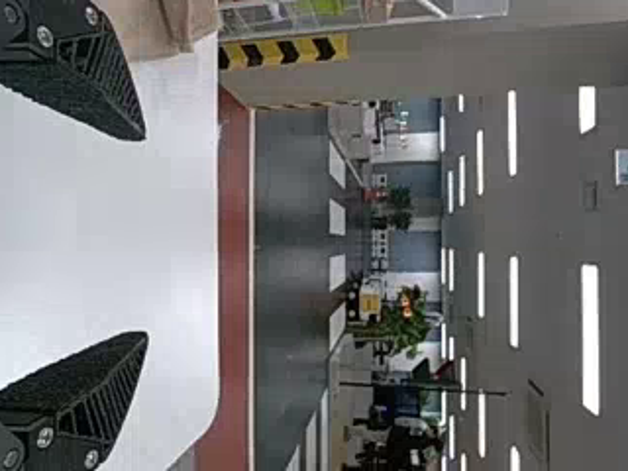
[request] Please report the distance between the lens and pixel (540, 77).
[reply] Pixel (540, 77) appears at a camera distance of 2.44 m.
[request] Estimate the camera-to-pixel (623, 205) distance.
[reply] From the viewpoint of this photo, pixel (623, 205) is 3.15 m away.
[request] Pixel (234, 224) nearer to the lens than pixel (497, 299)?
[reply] yep
